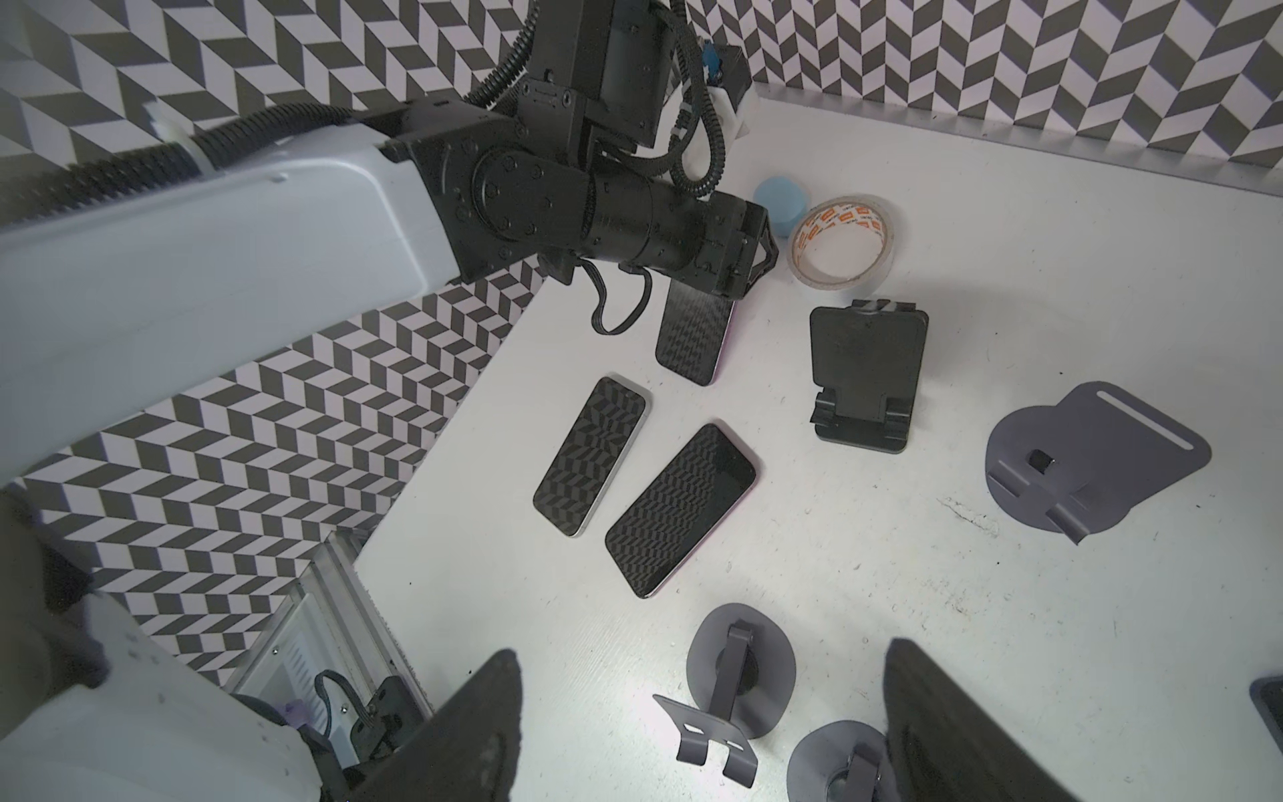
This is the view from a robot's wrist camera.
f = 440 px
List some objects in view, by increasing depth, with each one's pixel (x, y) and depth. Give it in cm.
1. gray metal phone stand: [1076, 467], 24.2 cm
2. black phone stand: [867, 355], 29.4 cm
3. gray metal phone stand: [843, 760], 29.7 cm
4. gray metal phone stand: [742, 667], 31.8 cm
5. black smartphone: [699, 486], 38.9 cm
6. clear tape roll: [818, 286], 39.3 cm
7. light blue round object: [785, 202], 42.7 cm
8. black smartphone: [573, 486], 43.7 cm

